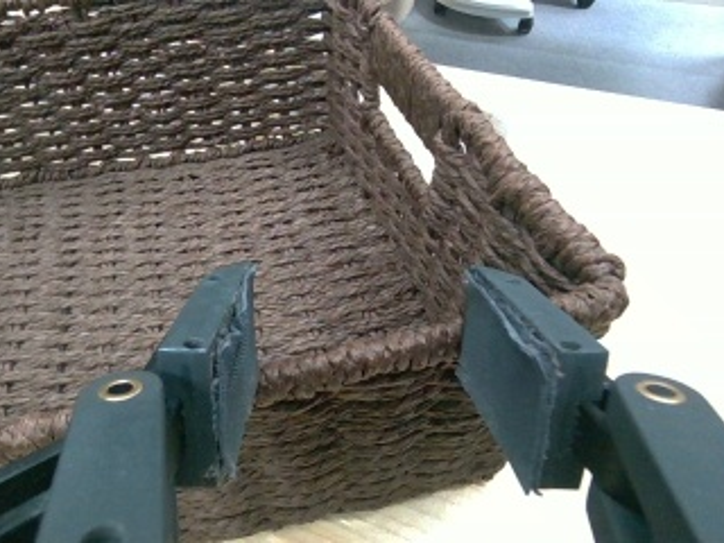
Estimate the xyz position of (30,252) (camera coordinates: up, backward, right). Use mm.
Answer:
(11, -274, -197)

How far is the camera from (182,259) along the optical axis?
0.275 metres

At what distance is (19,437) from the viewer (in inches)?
3.71

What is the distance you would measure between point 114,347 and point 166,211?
0.317ft

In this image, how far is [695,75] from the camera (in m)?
1.631

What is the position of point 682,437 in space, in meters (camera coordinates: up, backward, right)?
(-0.019, -0.061, 0.037)

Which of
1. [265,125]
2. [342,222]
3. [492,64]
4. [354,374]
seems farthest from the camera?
[492,64]

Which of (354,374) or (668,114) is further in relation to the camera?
(668,114)

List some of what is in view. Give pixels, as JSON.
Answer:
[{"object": "cut-out handle", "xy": [406, 148]}]

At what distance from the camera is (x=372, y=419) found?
0.511ft

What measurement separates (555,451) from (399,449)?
0.335ft

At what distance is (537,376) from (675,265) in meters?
0.261

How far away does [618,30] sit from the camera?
1.830 meters

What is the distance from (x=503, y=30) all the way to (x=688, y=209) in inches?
68.90

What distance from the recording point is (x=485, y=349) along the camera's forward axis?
0.310 feet

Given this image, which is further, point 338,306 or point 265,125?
point 265,125

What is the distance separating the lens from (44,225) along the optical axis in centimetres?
28.8

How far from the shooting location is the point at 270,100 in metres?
0.327
